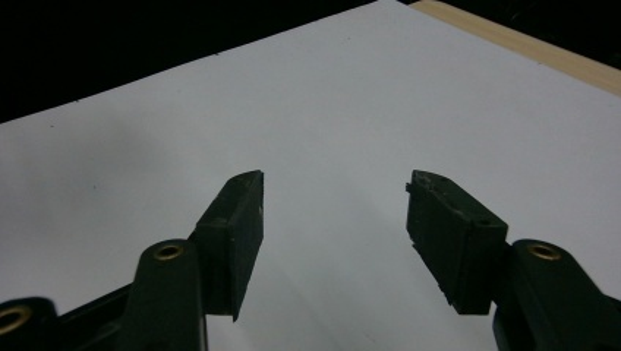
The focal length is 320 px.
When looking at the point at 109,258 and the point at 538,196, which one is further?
the point at 538,196

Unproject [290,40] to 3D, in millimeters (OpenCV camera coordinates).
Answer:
(-19, -141, 329)

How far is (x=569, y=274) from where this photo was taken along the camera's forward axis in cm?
6.0

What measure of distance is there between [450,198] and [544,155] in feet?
0.634

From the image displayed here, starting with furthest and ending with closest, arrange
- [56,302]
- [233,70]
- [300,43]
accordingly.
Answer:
[300,43] > [233,70] > [56,302]

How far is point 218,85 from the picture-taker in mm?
274

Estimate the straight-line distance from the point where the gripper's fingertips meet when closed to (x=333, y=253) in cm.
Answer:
7.0

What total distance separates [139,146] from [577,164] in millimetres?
306

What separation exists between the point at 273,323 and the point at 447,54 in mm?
295

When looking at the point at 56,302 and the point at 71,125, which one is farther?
the point at 71,125

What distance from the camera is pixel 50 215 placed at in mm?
186

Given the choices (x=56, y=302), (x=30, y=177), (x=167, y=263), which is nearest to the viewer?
(x=167, y=263)

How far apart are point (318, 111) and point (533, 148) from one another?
0.160 metres

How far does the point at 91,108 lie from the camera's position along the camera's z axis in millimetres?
250

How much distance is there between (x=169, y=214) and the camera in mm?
188

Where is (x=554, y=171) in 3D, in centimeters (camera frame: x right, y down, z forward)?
(16.6, -0.3, 21.3)

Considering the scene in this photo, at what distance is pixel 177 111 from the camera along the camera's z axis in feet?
0.820

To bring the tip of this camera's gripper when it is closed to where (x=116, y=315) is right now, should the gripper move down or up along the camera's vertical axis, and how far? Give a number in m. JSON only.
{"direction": "down", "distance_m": 0.021}

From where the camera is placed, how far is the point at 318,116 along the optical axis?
0.817 ft

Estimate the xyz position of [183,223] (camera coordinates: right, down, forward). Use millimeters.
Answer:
(-73, 27, 184)

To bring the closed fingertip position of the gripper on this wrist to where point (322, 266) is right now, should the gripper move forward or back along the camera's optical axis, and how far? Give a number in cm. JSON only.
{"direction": "forward", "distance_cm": 5.5}

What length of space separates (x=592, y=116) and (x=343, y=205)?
224 mm

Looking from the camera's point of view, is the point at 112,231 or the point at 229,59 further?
the point at 229,59

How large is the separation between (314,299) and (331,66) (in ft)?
0.708

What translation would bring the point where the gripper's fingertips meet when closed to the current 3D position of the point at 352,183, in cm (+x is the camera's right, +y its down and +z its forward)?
(1.9, -0.4, 9.3)

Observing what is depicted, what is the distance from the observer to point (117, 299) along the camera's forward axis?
2.58 inches

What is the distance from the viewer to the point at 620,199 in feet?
0.651
